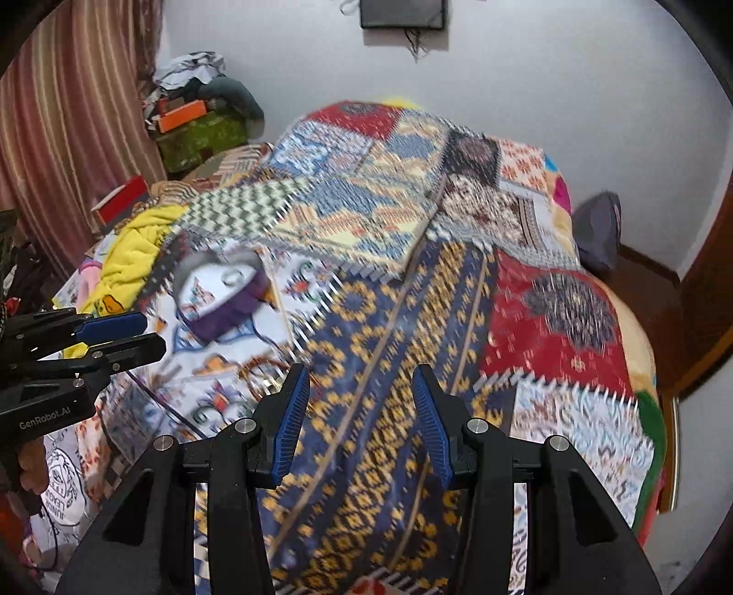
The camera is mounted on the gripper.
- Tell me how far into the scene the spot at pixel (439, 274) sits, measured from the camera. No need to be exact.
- 26cm.
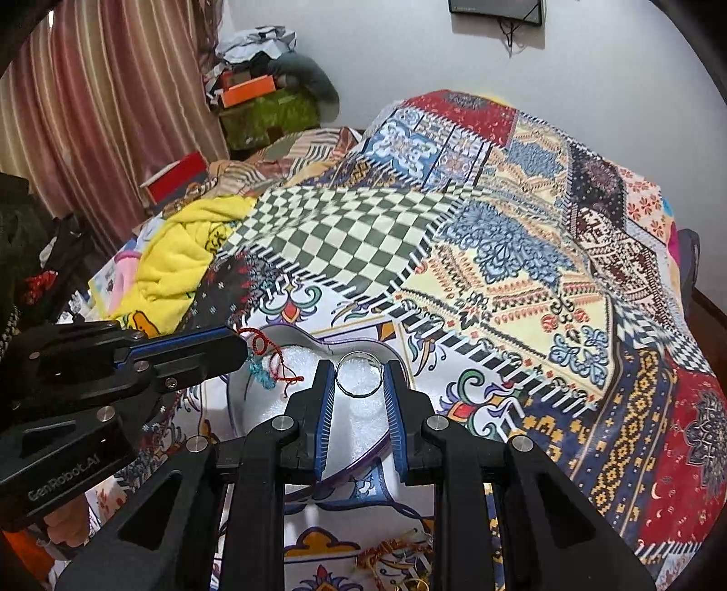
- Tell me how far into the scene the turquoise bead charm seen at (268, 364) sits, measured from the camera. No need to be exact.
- 16cm.
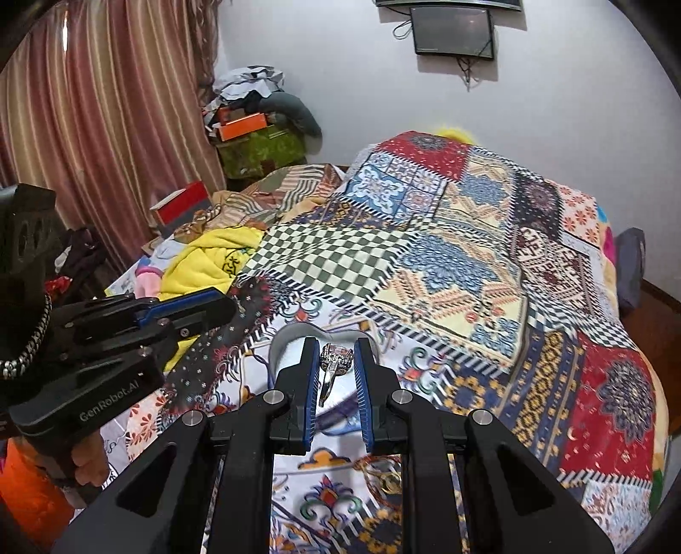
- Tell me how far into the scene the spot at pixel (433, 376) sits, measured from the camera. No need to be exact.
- 22cm.
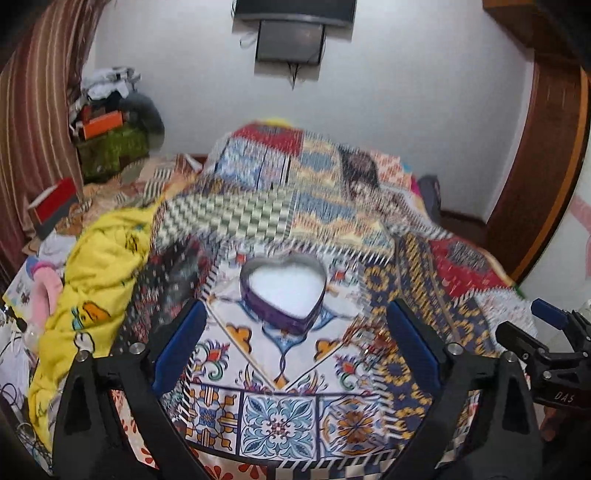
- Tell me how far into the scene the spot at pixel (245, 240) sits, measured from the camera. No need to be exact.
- 32cm.
